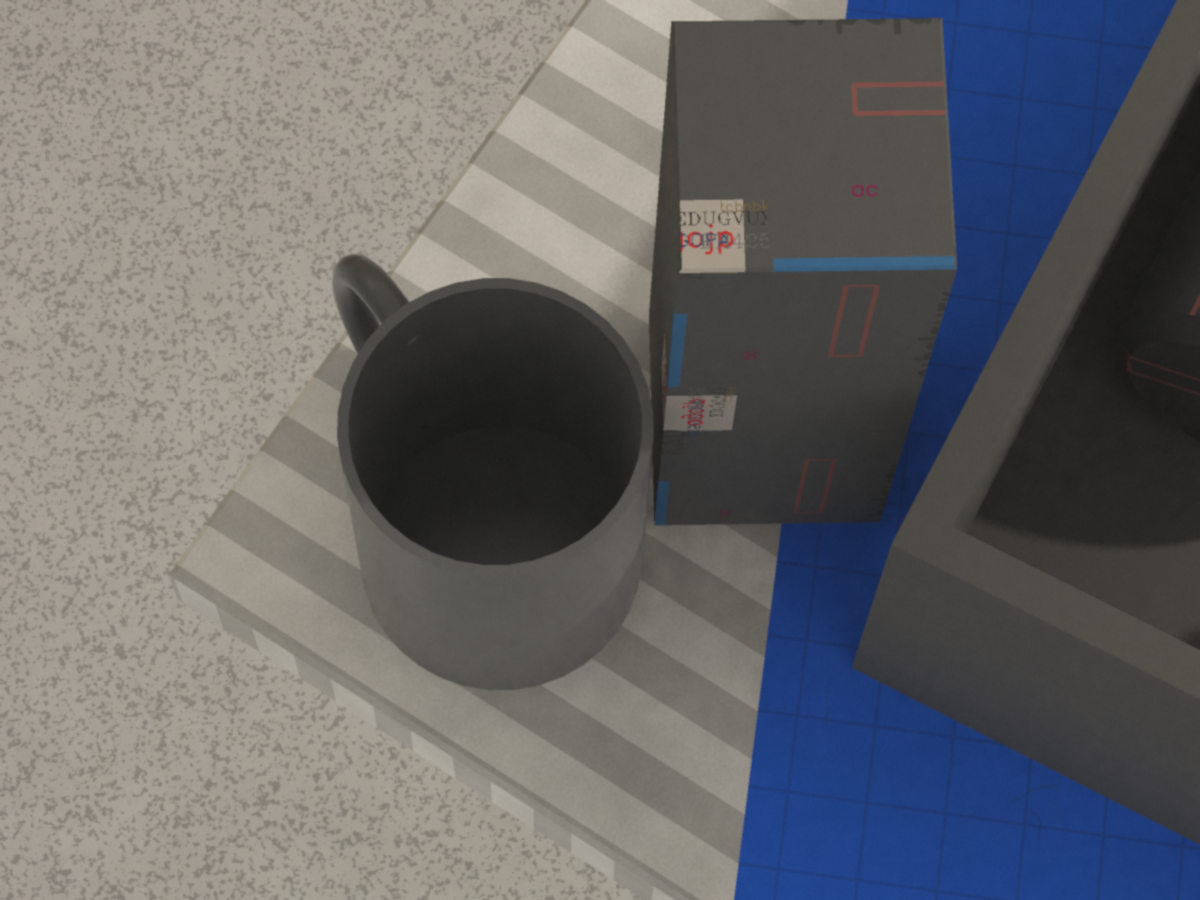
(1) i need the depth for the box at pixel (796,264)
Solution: 0.800 m
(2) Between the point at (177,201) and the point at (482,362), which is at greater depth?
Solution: The point at (177,201)
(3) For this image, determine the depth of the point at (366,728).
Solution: 1.767 m
